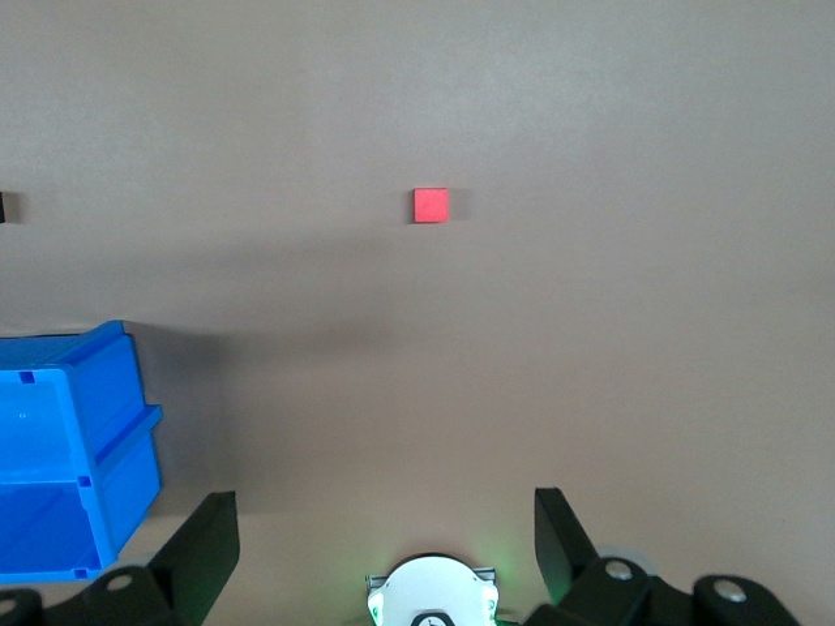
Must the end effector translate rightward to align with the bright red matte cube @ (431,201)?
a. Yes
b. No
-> a
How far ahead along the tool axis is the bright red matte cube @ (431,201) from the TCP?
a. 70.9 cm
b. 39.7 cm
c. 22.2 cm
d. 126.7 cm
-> b
